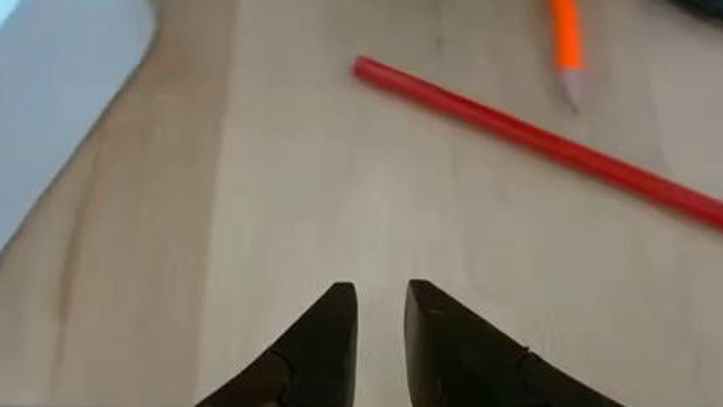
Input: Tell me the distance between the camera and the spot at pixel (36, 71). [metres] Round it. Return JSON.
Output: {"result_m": 0.16}
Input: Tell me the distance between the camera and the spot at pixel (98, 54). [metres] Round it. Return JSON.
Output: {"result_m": 0.18}
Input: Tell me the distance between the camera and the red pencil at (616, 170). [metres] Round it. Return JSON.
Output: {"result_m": 0.17}
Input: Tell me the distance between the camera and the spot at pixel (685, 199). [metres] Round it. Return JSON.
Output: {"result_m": 0.16}
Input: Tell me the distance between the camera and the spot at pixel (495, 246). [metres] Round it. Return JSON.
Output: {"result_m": 0.16}
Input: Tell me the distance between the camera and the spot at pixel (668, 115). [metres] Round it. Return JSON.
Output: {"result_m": 0.17}
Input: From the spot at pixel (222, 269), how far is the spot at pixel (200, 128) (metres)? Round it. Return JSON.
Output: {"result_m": 0.05}
